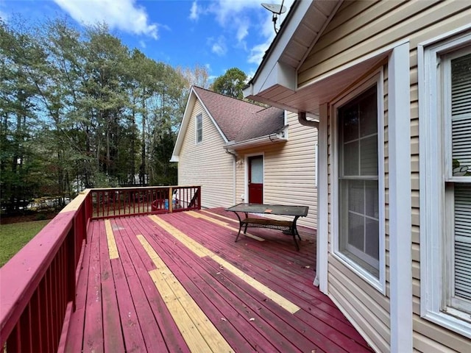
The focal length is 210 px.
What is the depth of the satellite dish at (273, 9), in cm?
259.6
